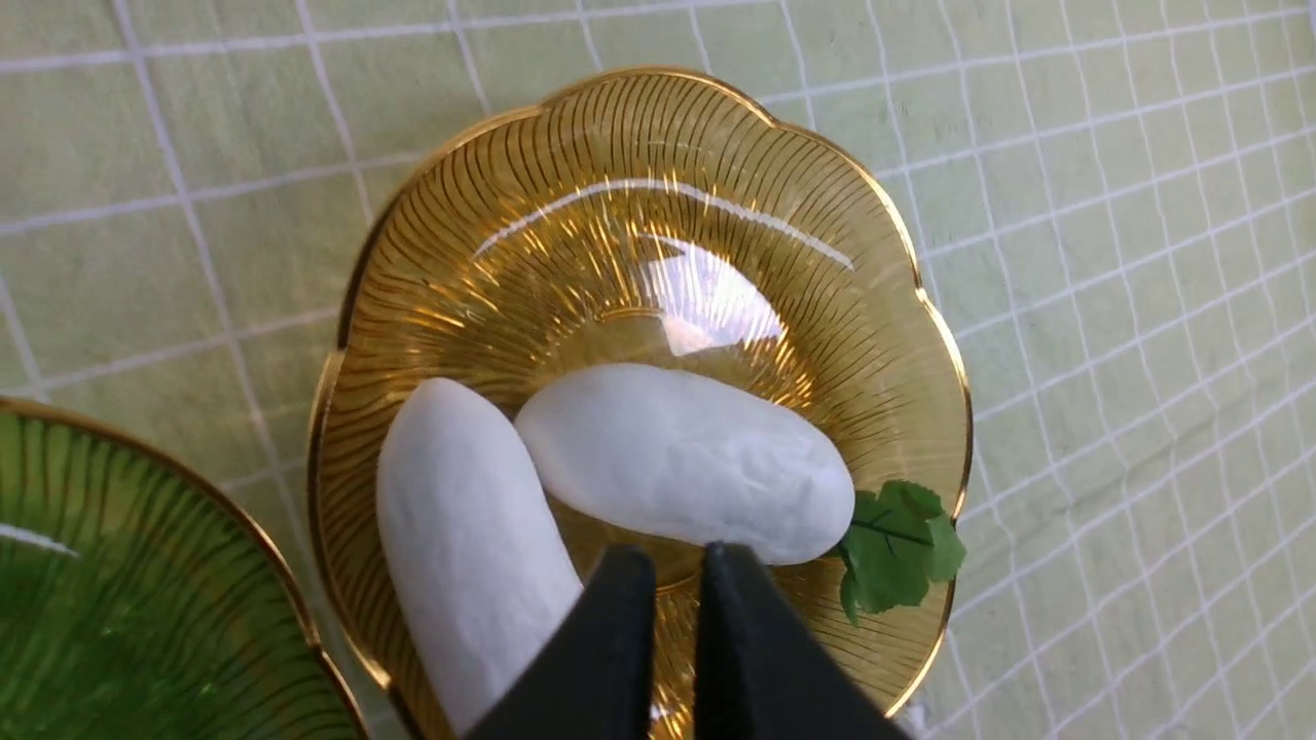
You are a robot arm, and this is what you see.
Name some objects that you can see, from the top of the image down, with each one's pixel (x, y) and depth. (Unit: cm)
1. amber glass bowl: [658, 217]; 33.0 cm
2. white oblong object: [682, 455]; 28.1 cm
3. green leaf: [887, 545]; 34.4 cm
4. green leaf: [948, 552]; 35.3 cm
5. white oblong object: [482, 572]; 24.4 cm
6. green leaf: [848, 597]; 35.0 cm
7. green glass bowl: [137, 600]; 24.0 cm

